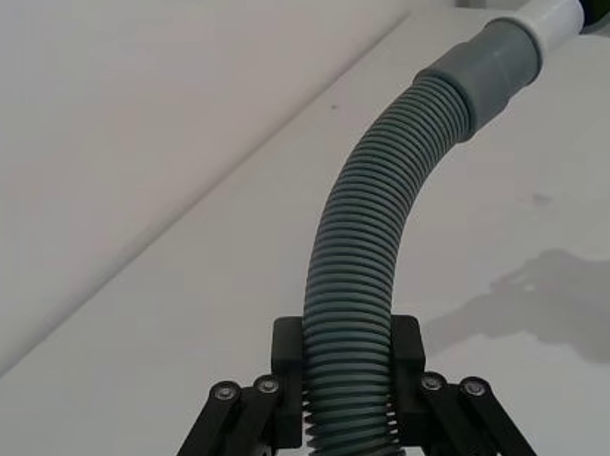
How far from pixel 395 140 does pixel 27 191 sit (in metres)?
0.287

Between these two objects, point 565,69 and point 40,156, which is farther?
point 565,69

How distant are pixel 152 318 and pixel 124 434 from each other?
94 mm

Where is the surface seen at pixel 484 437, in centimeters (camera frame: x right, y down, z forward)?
(4.3, 5.1, 13.5)

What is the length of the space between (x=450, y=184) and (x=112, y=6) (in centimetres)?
30.1

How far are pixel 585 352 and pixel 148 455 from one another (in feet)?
0.873

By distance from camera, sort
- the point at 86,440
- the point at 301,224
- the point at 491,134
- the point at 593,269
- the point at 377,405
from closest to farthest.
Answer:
the point at 377,405, the point at 86,440, the point at 593,269, the point at 301,224, the point at 491,134

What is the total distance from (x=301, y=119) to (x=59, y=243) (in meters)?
0.314

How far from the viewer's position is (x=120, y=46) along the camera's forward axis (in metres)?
0.420

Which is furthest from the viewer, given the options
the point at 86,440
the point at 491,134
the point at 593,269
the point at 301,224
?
the point at 491,134

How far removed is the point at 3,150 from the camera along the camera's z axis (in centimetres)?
35.6

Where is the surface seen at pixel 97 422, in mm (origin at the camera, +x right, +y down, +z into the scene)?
(-122, 115, 337)

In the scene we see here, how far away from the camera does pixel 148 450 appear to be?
1.048 ft

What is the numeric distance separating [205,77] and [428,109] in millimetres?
367

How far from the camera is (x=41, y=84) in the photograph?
371mm

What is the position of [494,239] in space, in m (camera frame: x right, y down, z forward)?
(0.146, 0.009, 0.443)

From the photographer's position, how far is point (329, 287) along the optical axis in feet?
0.530

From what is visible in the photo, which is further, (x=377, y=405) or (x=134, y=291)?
(x=134, y=291)

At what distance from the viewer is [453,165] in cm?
53.9

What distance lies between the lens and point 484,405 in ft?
0.464

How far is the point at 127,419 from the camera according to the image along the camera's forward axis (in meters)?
0.337

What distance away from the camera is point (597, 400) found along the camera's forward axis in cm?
31.6

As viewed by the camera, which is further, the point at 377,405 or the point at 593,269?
the point at 593,269
